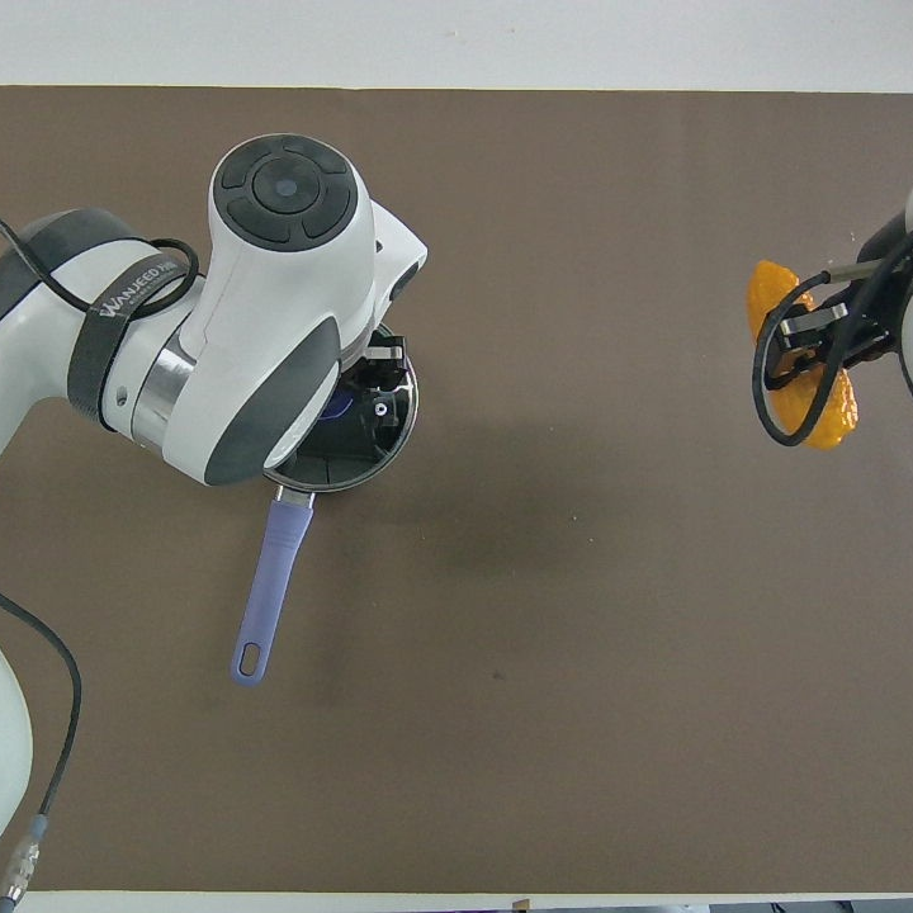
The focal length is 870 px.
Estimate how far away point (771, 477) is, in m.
0.850
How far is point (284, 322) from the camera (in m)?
0.426
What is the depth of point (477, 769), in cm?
82.2
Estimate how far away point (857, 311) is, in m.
0.481
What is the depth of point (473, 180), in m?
0.886
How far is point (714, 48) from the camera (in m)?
0.910
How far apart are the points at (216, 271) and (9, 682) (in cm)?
21.1
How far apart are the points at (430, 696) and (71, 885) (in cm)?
38.0
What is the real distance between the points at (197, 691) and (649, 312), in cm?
58.4
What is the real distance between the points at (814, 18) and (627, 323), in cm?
39.0
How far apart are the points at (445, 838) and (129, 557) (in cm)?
40.2
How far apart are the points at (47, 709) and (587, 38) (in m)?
0.873
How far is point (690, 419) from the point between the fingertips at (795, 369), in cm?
25.7
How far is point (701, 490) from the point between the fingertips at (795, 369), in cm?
26.7
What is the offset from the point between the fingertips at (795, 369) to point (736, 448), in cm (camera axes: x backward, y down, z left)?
-25.3, 5.2, -7.6
